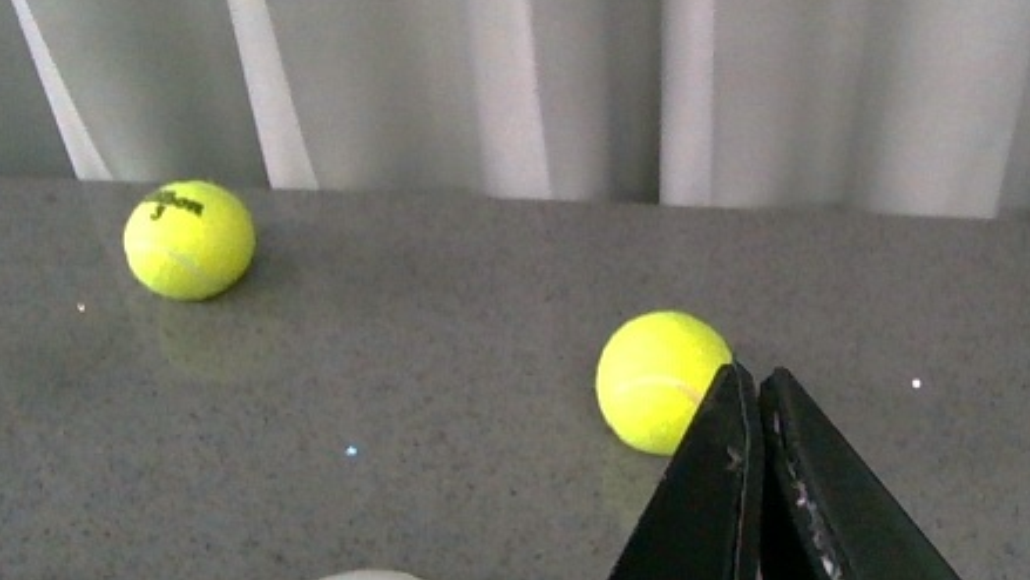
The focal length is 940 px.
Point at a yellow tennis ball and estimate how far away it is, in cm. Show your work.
Pixel: (191, 235)
Opposite edges: (146, 284), (233, 196)
Size in pixels = √((233 − 146)² + (284 − 196)²) = 124 px
Actual size ≈ 6.8 cm
Distance = focal length × actual size / size in pixels = 940 × 6.8 / 124 = 51.5 cm
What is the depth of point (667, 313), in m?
0.455
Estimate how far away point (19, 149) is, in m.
0.695
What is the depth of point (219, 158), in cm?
69.9
